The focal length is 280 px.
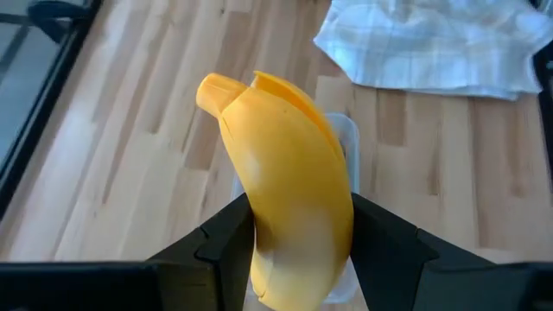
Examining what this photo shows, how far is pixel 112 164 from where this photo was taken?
1.329 feet

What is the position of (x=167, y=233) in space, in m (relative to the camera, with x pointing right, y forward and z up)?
(-0.148, 0.370, -0.100)

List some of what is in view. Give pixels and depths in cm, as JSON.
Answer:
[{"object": "yellow banana", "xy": [285, 185], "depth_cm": 8.5}]

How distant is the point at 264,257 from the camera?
9.7cm

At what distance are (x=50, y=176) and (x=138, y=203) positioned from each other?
0.145 m

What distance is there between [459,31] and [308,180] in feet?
1.518

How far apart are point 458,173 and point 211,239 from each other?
398 millimetres

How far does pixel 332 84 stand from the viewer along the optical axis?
1.401 ft

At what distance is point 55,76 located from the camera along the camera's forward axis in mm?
450

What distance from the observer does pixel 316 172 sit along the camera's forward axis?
0.084 meters

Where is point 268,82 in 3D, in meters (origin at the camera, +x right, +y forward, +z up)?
(-0.003, 0.093, 0.025)

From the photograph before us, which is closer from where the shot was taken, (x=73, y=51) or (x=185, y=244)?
(x=185, y=244)

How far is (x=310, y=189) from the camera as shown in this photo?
84 mm

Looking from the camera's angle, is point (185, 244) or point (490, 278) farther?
point (185, 244)

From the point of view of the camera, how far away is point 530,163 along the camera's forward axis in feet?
1.215

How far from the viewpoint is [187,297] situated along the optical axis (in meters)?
0.042

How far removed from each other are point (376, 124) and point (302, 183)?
34.9 centimetres

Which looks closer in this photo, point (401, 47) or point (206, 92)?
point (206, 92)
